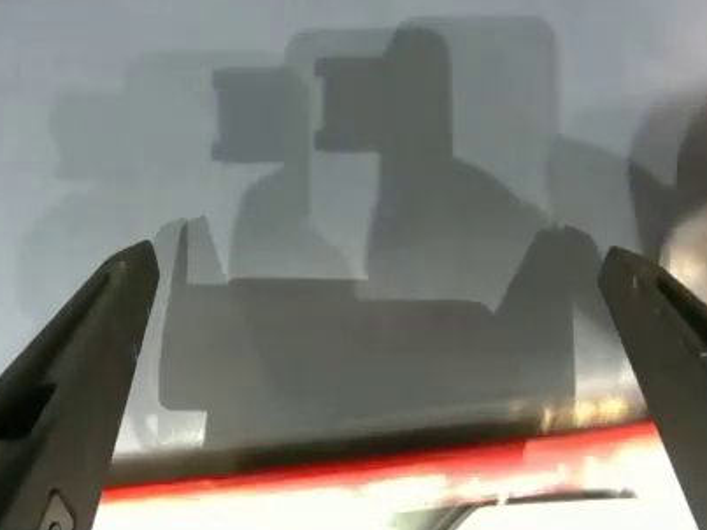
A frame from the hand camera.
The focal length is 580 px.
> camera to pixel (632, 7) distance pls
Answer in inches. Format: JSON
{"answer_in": 6.0}
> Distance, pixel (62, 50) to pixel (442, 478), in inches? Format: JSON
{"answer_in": 6.0}
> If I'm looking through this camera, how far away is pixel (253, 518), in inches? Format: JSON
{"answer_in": 5.8}
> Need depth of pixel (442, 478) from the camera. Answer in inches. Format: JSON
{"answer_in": 5.6}
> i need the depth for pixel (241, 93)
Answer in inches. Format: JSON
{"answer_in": 6.0}
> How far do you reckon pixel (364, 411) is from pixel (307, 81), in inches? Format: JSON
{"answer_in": 3.4}
